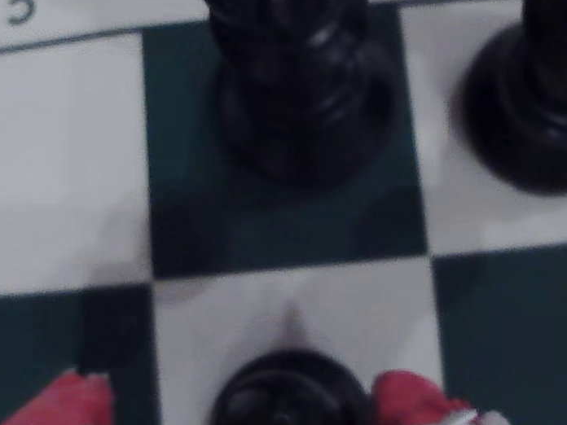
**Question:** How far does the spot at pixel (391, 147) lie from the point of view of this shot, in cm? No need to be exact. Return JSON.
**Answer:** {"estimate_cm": 14}

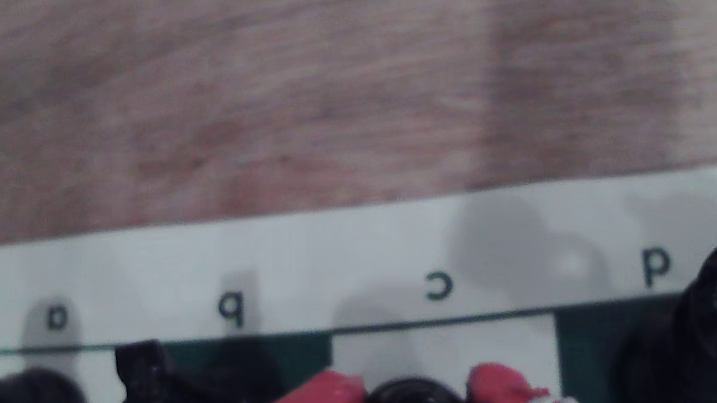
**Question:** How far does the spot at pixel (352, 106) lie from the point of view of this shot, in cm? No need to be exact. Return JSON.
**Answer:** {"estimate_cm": 16}

